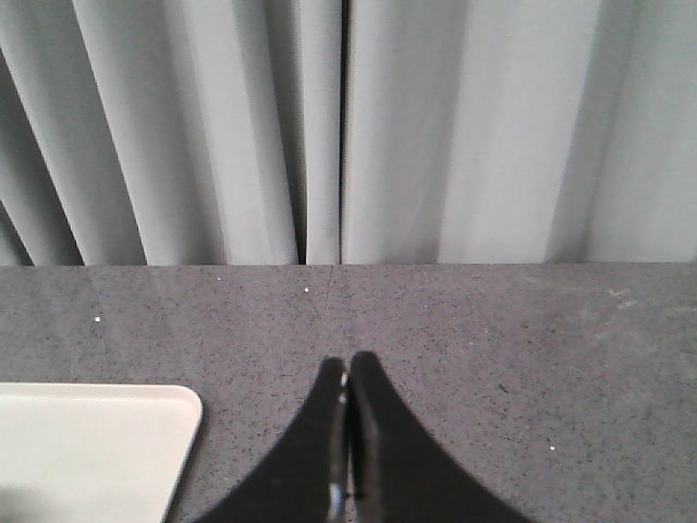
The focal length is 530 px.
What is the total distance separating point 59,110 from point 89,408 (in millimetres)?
318

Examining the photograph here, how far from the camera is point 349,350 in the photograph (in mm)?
518

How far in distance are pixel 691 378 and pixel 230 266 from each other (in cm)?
48.4

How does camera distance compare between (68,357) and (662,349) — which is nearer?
(662,349)

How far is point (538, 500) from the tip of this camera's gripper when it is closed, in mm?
329

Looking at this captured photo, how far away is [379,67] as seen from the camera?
515 mm

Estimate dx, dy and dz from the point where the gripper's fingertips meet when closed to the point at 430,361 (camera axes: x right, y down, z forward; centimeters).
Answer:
(7.7, 7.2, 38.3)

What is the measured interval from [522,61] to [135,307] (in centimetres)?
47.6

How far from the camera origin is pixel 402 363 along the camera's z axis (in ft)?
1.641

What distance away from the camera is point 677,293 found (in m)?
0.563

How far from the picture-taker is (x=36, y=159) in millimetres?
632

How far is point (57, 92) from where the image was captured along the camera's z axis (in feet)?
1.872

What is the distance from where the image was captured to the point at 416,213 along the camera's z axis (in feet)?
2.083

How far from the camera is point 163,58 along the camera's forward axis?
55.3 centimetres

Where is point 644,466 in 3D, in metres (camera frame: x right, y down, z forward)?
(0.220, 0.160, 0.398)

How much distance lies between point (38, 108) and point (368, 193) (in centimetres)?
35.8

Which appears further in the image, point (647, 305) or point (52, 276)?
point (52, 276)

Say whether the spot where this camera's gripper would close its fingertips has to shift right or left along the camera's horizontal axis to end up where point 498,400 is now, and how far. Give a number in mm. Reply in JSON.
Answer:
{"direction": "right", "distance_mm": 127}

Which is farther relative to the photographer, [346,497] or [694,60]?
[694,60]

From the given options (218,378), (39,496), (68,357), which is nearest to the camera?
(39,496)

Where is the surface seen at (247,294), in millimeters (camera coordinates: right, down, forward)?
(-110, 51, 603)

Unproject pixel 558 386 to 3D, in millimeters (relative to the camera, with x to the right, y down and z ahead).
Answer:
(184, 119, 467)

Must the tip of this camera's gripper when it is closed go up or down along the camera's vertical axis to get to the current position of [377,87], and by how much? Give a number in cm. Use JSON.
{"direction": "up", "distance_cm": 18.9}

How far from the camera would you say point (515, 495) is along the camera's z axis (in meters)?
0.385

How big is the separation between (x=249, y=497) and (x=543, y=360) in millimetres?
476

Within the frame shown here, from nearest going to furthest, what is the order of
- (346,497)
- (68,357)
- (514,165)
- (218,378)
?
(346,497) < (218,378) < (68,357) < (514,165)
